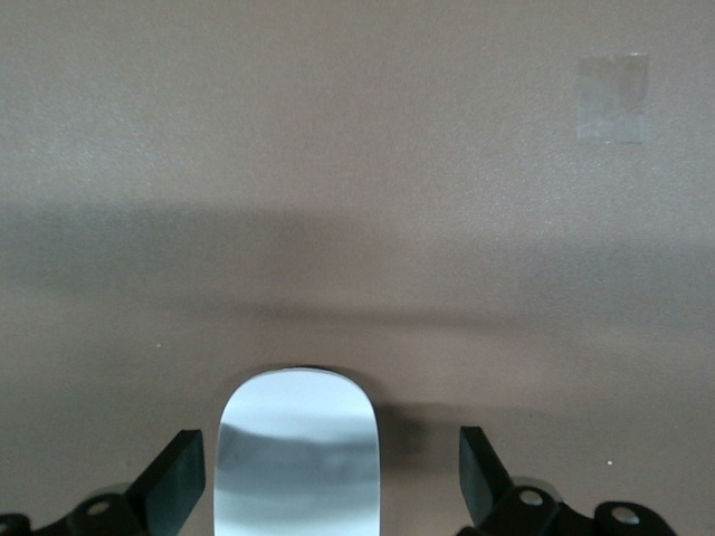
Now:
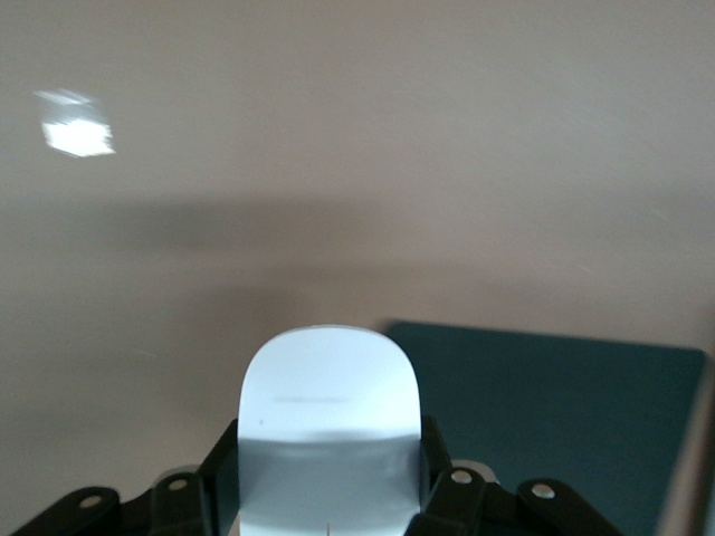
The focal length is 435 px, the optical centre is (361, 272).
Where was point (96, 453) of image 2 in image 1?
out of view
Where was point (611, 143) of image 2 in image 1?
out of view
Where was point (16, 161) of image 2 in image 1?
[498, 149]
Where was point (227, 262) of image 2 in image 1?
out of view
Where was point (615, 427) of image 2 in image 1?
out of view
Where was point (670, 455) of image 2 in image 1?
out of view
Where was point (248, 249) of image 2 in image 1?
out of view
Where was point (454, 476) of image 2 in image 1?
on the gripper
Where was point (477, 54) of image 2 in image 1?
out of view
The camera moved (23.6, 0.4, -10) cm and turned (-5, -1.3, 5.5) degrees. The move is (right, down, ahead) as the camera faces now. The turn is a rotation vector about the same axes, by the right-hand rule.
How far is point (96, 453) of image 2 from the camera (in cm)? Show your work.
Match in image 1: out of view, so can't triangulate
Depth ≈ 28.4 cm
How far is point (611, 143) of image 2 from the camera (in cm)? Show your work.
Match in image 1: out of view, so can't triangulate
Depth ≈ 23.7 cm
